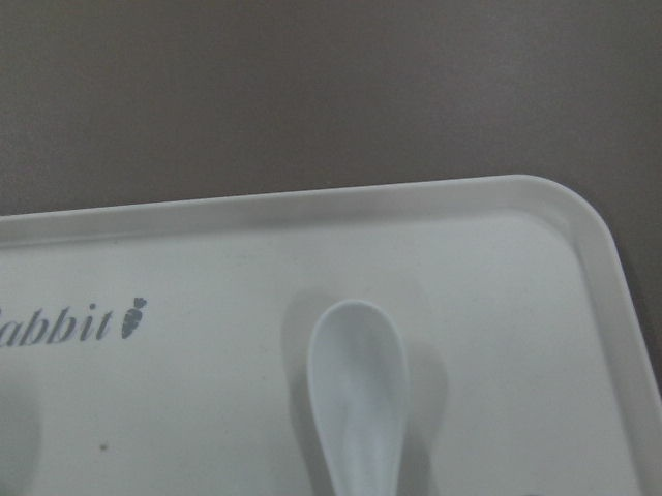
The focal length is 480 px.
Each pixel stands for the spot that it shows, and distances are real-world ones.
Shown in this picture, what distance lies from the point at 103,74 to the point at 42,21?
0.053m

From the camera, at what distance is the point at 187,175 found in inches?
8.62

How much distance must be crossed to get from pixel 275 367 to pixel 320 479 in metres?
0.044

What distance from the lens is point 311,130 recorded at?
8.87 inches

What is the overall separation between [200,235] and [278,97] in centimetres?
7.8

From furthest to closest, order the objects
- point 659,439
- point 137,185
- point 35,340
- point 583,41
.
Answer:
point 583,41, point 137,185, point 35,340, point 659,439

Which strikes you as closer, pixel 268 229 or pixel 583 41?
pixel 268 229

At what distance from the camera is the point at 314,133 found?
8.84 inches

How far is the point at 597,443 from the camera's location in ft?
0.576

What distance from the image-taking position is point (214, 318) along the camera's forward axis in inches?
7.69

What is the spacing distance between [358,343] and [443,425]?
4.3 centimetres

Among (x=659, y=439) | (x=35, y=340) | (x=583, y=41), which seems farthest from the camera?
(x=583, y=41)

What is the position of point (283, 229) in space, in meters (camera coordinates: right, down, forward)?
(-0.020, -0.009, 0.207)

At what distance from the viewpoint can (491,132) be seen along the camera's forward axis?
0.222 meters

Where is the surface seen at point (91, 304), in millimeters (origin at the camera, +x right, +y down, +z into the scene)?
(-99, 22, 198)

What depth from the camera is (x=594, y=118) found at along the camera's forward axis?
22.3cm

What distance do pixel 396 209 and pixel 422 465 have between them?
0.101m

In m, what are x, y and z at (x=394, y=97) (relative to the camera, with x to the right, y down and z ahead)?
(0.030, -0.073, 0.230)

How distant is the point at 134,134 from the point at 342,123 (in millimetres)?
98

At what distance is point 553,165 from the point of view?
216mm

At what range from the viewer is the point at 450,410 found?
0.594 feet

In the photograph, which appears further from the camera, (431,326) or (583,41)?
(583,41)

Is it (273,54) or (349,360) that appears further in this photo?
(273,54)
